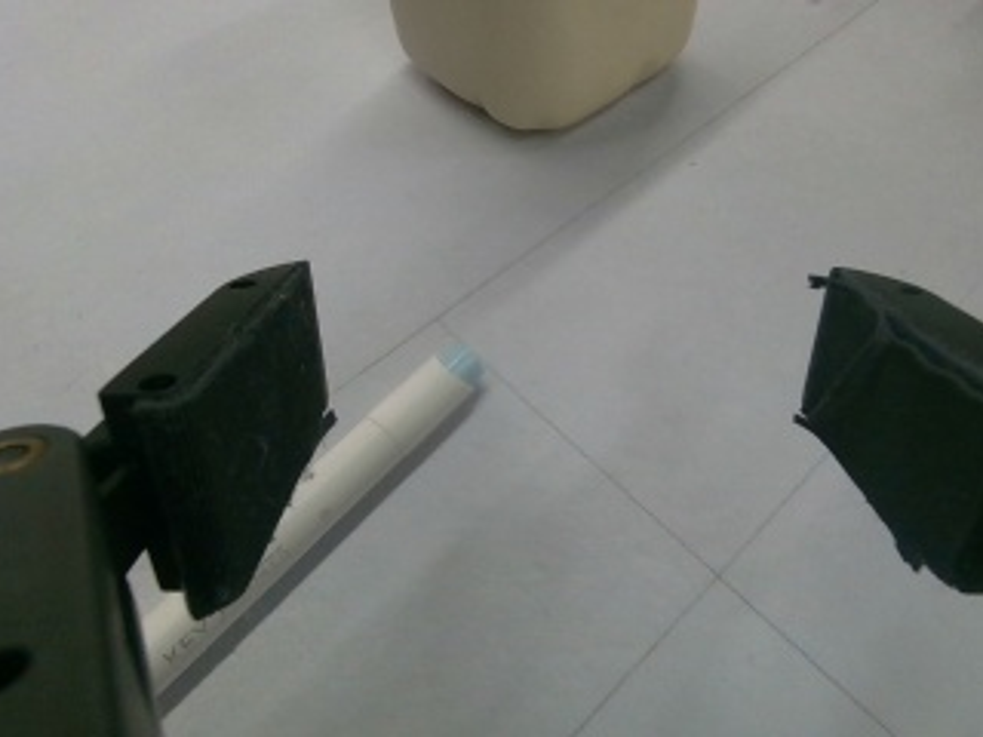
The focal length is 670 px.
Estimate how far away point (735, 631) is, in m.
0.129
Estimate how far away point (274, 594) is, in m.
0.136
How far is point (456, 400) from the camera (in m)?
0.155
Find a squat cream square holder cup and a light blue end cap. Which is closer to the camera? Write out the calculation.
Squat cream square holder cup: pixel (542, 59), depth ≈ 18.5 cm
Light blue end cap: pixel (462, 360), depth ≈ 15.7 cm
Compare the depths: 15.7 < 18.5
Answer: light blue end cap
